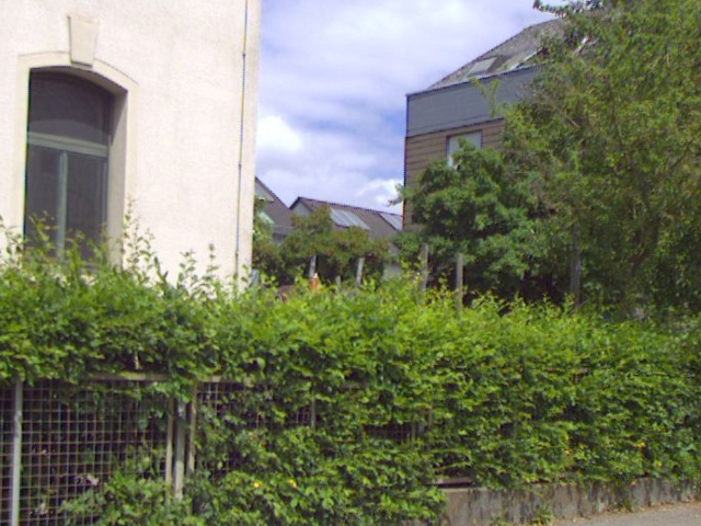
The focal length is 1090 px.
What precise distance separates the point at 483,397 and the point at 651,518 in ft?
5.54

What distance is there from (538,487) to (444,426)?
125cm

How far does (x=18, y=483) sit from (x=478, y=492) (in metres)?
3.78

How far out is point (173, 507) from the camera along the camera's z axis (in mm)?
6650

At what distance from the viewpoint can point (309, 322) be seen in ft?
24.6

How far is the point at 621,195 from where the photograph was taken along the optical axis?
37.0 ft

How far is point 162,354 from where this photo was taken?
6.98 metres

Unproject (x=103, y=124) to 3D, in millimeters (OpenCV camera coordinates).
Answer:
(-2700, -1452, 11767)

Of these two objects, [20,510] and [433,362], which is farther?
[433,362]

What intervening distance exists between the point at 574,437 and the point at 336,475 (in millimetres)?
2980

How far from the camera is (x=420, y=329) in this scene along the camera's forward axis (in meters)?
8.48

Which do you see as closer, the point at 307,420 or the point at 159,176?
the point at 307,420

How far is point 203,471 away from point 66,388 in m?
1.77

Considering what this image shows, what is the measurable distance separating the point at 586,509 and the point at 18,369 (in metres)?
5.61

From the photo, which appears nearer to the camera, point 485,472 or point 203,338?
point 203,338

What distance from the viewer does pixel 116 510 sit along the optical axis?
20.8ft

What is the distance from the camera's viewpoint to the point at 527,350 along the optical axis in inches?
363

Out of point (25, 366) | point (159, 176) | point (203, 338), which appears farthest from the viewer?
point (159, 176)

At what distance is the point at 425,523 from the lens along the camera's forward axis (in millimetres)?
8236

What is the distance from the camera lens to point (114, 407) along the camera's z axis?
6.50 meters

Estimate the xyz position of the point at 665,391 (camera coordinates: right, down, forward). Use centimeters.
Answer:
(294, 119, 1067)

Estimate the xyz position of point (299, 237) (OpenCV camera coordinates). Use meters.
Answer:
(-1.73, -0.81, 36.05)

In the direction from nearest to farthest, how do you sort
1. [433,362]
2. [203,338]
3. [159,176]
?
[203,338], [433,362], [159,176]
